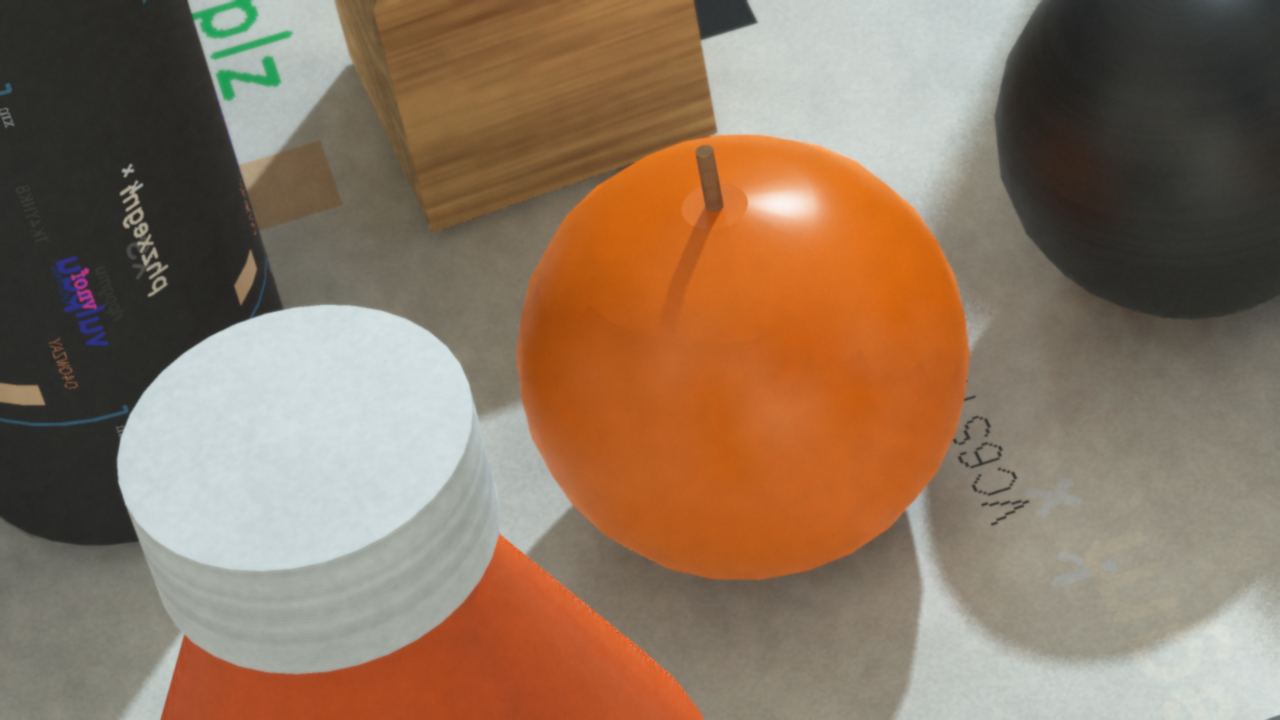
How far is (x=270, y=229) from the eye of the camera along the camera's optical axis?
0.592m

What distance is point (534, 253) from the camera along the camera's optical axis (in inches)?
22.79

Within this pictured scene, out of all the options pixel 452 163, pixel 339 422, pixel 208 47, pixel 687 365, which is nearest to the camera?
pixel 339 422

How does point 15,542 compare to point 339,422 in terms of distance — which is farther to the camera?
point 15,542

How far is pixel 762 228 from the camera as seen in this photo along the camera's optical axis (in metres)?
0.490

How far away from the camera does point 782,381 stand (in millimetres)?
483

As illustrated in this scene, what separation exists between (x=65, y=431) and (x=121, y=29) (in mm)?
68

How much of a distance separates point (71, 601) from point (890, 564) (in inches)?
4.82

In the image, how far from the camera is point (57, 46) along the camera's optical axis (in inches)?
18.81

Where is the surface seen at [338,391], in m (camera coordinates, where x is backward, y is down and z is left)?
(-0.303, 0.003, 0.025)

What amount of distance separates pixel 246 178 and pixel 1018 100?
143 mm

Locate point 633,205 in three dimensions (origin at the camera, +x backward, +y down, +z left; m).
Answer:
(-0.498, -0.021, 0.001)

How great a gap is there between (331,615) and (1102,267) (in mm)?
248

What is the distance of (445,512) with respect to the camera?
0.969 feet

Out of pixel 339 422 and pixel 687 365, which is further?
pixel 687 365

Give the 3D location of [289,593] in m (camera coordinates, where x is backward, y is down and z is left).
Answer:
(-0.292, 0.019, 0.028)

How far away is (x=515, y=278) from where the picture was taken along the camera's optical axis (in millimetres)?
575

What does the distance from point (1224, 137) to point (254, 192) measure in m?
0.172

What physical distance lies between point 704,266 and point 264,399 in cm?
18.8

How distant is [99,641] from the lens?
1.754ft

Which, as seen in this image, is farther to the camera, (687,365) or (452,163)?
(452,163)

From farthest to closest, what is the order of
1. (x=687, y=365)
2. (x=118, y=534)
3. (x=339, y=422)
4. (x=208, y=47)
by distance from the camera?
(x=208, y=47) → (x=118, y=534) → (x=687, y=365) → (x=339, y=422)

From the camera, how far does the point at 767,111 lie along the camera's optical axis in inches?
23.39
